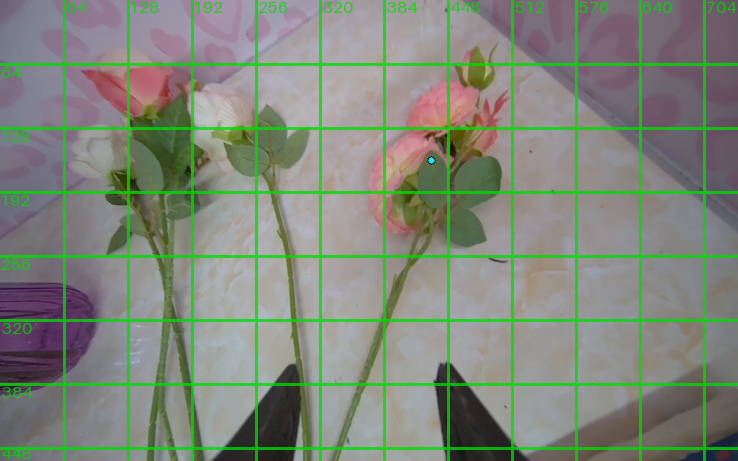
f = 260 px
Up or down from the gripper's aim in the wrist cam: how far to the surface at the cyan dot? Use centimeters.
4.5cm up
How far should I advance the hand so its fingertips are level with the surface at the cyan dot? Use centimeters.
around 13.4cm
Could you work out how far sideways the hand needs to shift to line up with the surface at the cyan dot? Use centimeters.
5.1cm to the right
